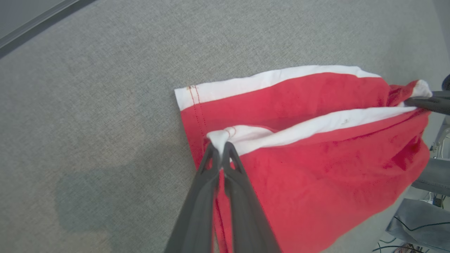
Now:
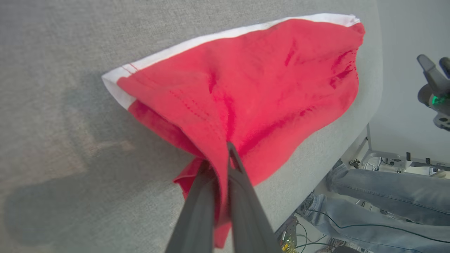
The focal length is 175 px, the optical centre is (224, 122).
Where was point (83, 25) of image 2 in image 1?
[116, 245]
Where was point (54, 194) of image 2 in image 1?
out of view
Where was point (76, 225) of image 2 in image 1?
out of view
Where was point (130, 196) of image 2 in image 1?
out of view
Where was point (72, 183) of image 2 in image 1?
out of view
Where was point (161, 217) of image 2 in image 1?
out of view
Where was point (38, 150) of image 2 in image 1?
out of view
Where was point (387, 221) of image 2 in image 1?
out of view
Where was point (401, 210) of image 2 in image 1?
out of view
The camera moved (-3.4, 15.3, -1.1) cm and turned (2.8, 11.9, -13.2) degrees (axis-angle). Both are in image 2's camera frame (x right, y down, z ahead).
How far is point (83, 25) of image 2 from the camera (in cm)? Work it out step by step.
Match in image 1: (116, 245)
Lens distortion: too large to triangulate
Estimated depth: about 12.3 cm
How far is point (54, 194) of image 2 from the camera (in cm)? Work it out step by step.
Match in image 1: out of view, so can't triangulate
Estimated depth: about 11.8 cm
